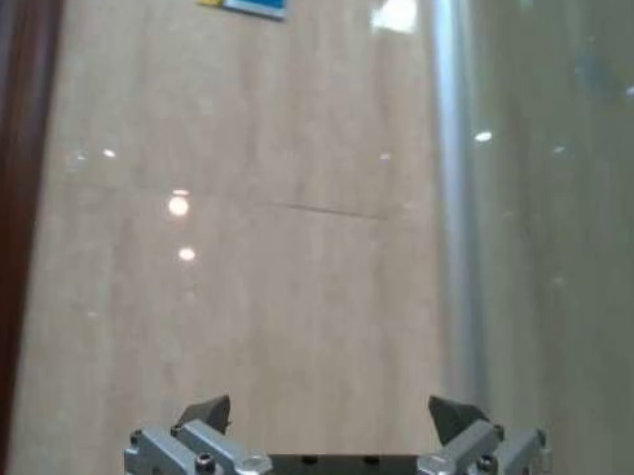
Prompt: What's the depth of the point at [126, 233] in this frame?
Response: ~51.3 centimeters

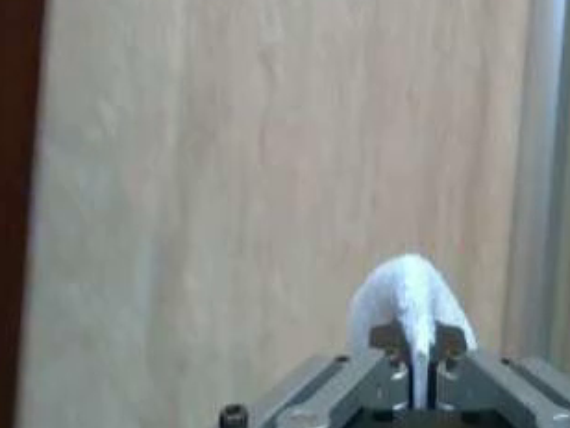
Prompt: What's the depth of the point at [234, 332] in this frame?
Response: ~44.9 centimeters

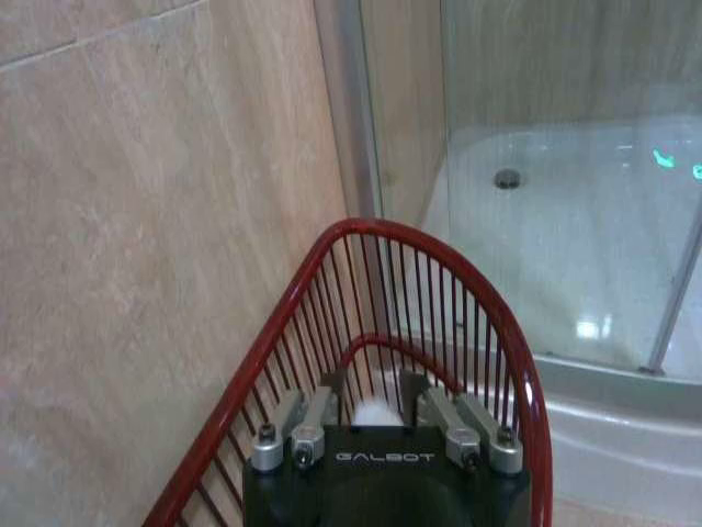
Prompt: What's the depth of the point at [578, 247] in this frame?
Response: ~43.0 centimeters

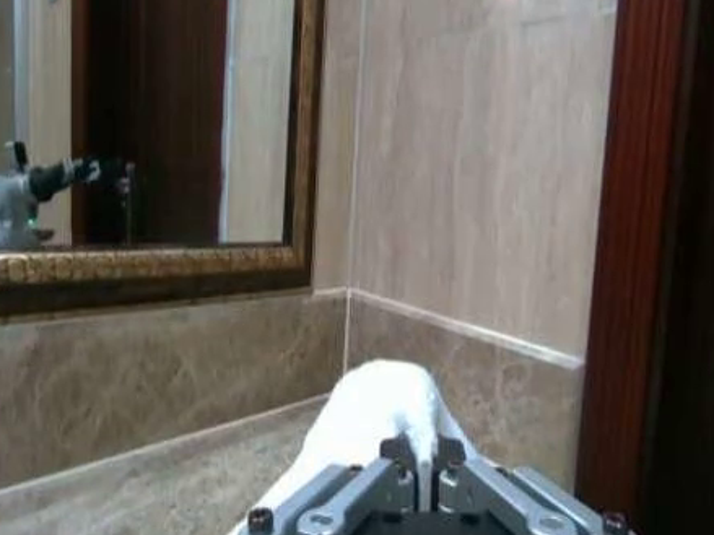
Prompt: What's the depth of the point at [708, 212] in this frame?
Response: ~57.2 centimeters

